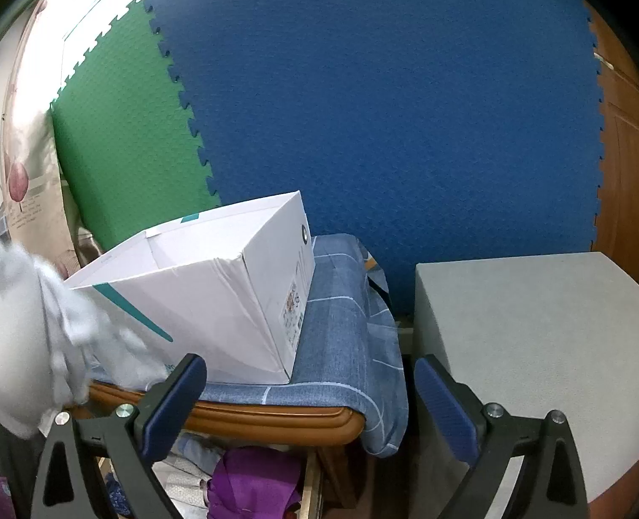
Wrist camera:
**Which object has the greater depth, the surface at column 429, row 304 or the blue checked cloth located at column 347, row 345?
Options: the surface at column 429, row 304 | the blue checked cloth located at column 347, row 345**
the surface at column 429, row 304

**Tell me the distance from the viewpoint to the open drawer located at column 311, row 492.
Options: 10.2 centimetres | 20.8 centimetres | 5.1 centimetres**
20.8 centimetres

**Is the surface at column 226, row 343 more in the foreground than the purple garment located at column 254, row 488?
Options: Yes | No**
Yes

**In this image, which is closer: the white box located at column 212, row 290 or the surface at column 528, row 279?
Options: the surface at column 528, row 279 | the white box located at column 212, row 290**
the white box located at column 212, row 290

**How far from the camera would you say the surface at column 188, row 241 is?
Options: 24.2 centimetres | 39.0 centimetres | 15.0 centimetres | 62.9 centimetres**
39.0 centimetres

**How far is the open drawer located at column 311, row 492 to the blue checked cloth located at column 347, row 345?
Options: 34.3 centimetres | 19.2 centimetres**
19.2 centimetres

